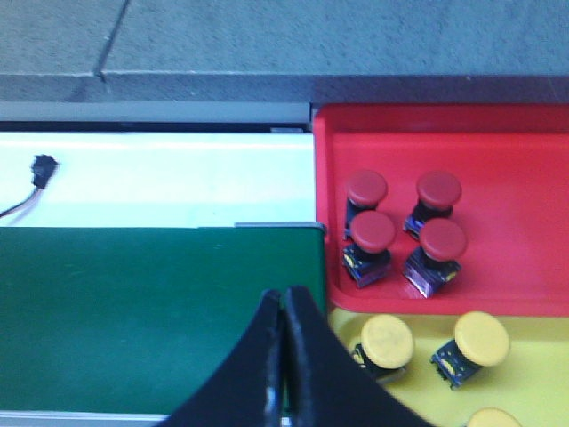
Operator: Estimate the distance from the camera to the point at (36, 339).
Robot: approx. 12.9 in
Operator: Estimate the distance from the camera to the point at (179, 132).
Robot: approx. 21.4 in
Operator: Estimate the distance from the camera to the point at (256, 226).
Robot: approx. 14.9 in
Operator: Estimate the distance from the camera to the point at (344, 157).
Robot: approx. 19.9 in
